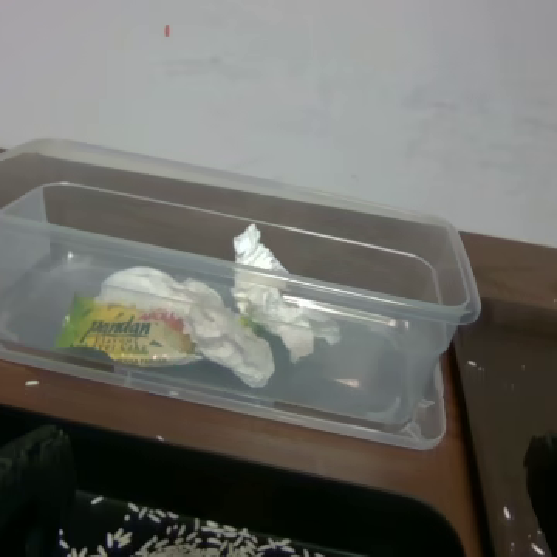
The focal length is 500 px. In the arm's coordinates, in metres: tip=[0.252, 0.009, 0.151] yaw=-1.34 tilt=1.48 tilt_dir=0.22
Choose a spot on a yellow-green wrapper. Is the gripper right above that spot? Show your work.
Yellow-green wrapper: pixel (119, 328)
Spot straight below the gripper: below the image
Error right in the image ~ -0.093 m
Error up in the image ~ 0.185 m
Image right, in the arm's axes = (cos(yaw), sin(yaw)) = (cos(-1.34), sin(-1.34)) = (0.229, -0.973)
Image up, in the arm's axes = (-sin(yaw), cos(yaw)) = (0.973, 0.229)
Move = error right * image right + error up * image up = -0.093 * (0.229, -0.973) + 0.185 * (0.973, 0.229) = (0.159, 0.133) m
Target = tip + move = (0.252, 0.009) + (0.159, 0.133) = (0.411, 0.142) m
Distance to move = sqrt(0.159**2 + 0.133**2) = 0.207 m
Lined up (within 0.02 m)? 0.207 >= 0.02, so no
